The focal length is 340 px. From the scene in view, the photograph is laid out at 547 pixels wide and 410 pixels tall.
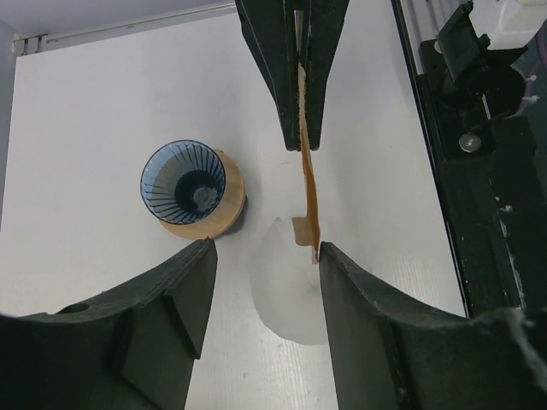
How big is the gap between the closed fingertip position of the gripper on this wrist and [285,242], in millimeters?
159

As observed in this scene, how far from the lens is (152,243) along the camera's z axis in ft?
1.678

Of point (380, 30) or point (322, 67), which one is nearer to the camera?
point (322, 67)

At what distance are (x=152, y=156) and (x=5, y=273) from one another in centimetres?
37.7

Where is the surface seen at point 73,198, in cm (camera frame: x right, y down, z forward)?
(-33.5, -1.6, 54.7)

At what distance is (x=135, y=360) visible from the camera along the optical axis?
68mm

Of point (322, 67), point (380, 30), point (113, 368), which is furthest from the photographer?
point (380, 30)

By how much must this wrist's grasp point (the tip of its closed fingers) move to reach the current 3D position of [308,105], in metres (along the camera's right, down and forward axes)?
(0.020, -0.065, 0.009)

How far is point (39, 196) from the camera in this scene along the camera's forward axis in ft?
1.825

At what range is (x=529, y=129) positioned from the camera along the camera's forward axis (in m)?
0.476

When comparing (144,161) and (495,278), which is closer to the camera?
(495,278)

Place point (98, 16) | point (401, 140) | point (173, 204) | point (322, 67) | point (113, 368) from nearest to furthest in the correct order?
point (113, 368)
point (322, 67)
point (173, 204)
point (401, 140)
point (98, 16)

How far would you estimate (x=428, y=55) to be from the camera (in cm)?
51.8

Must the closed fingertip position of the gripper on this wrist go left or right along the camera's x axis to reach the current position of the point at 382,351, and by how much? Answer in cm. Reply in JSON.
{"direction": "right", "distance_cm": 2.2}

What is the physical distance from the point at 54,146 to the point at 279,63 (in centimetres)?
58.1

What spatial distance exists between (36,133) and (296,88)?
0.618 meters

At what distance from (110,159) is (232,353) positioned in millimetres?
368

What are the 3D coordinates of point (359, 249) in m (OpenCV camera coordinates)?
(0.115, 0.058, 0.470)

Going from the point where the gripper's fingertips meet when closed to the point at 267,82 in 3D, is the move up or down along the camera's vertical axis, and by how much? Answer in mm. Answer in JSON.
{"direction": "up", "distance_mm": 77}

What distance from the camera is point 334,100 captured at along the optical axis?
52.7 cm

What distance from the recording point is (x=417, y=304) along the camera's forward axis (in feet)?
0.259

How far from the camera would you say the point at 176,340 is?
9.3cm

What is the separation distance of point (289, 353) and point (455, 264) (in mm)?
257

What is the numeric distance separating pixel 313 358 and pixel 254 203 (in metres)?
0.231

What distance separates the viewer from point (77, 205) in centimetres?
54.3

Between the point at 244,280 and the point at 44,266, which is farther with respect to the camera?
the point at 44,266

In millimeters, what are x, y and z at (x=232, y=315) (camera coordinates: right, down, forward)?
(-64, 152, 472)
